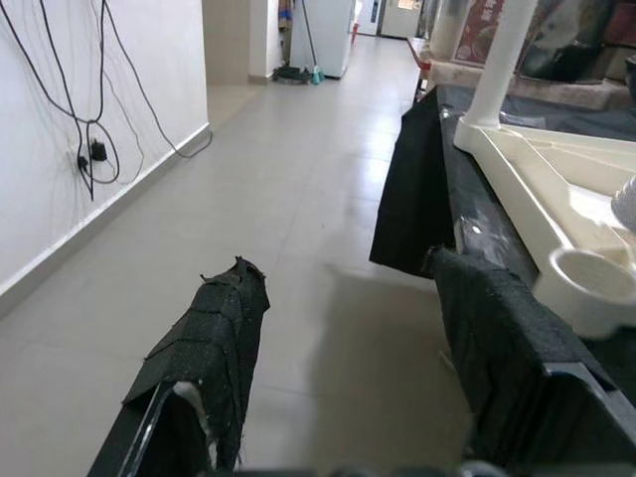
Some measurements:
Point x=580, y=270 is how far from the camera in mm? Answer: 277 mm.
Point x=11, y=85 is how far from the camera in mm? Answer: 981 mm.
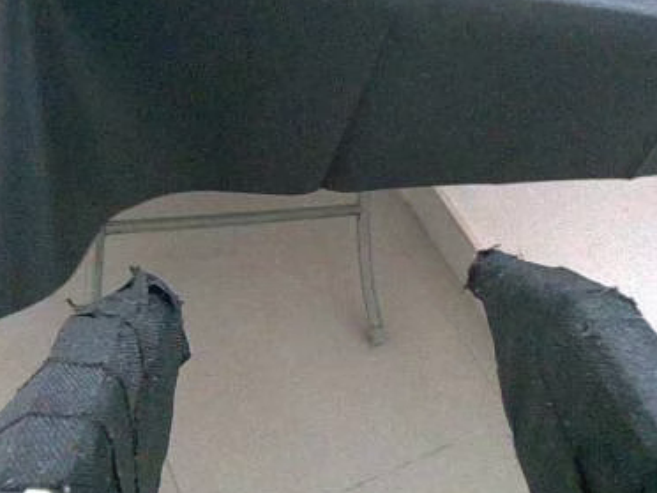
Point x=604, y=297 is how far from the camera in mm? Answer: 85 mm.
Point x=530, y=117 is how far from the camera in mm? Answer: 435 mm.
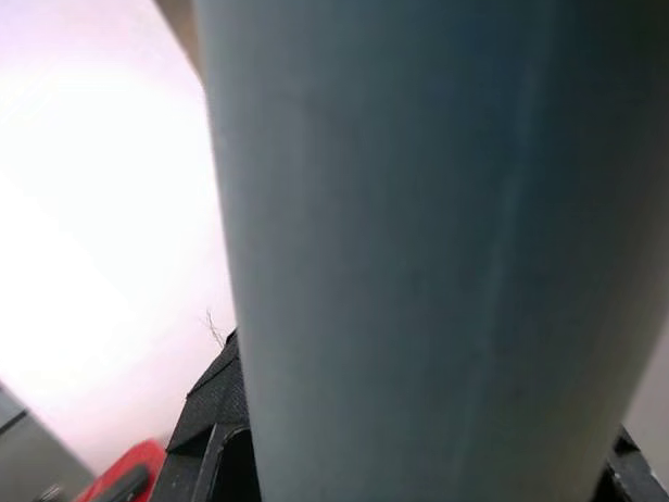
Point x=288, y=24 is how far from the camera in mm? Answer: 44 mm.
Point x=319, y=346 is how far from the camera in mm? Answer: 55 mm.
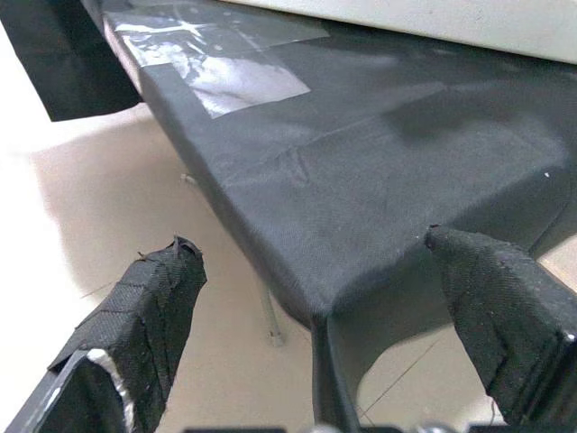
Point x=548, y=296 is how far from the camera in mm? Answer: 63 mm.
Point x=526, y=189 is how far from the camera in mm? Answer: 176 mm.
